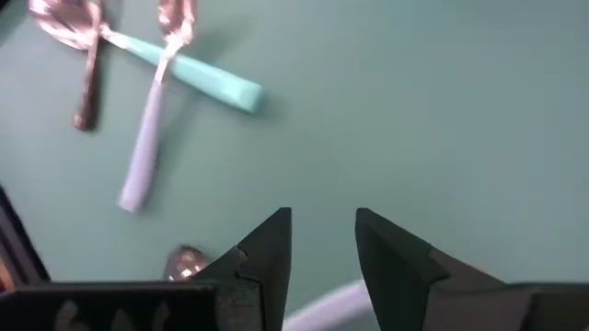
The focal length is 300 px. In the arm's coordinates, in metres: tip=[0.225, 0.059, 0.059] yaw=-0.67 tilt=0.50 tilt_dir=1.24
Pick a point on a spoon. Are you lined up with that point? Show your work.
Spoon: pixel (177, 17)
Spot straight below the gripper: (335, 213)
Offset right in the picture ≈ -0.106 m
Offset up in the picture ≈ 0.133 m
Picture right, in the arm's axes = (cos(yaw), sin(yaw)) = (cos(-0.67), sin(-0.67)) = (0.784, -0.621)
Picture up, in the arm's axes = (-sin(yaw), cos(yaw)) = (0.621, 0.784)
Move = offset right * picture right + offset up * picture up = -0.106 * (0.784, -0.621) + 0.133 * (0.621, 0.784) = (-0.001, 0.170) m
New position = tip + move = (0.225, 0.059) + (-0.001, 0.170) = (0.224, 0.229) m
Length of the move = sqrt((-0.001)^2 + 0.170^2) = 0.170 m
Lined up (within 0.02 m)? 0.170 >= 0.02, so no
